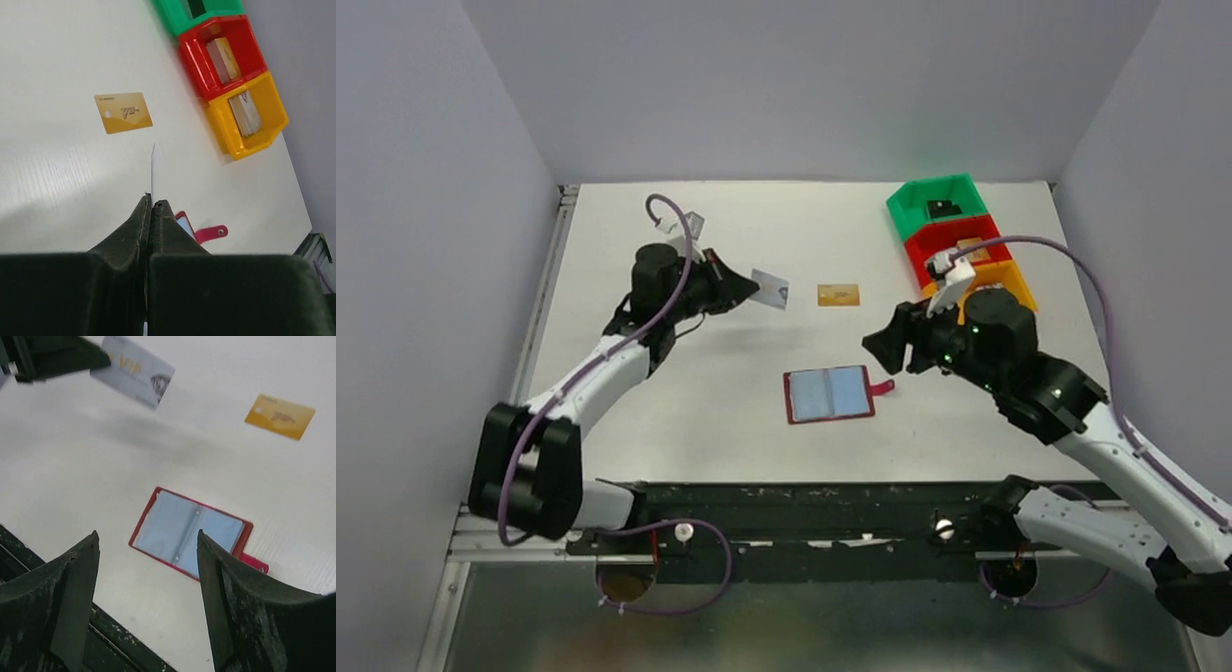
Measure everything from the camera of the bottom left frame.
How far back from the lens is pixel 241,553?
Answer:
Approx. 37.3 cm
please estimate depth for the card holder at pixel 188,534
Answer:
Approx. 39.4 cm
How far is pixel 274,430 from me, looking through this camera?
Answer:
Approx. 41.1 cm
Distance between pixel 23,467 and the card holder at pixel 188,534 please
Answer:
Approx. 36.8 cm
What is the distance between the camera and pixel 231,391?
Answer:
Approx. 45.0 cm
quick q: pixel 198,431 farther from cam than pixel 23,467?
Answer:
No
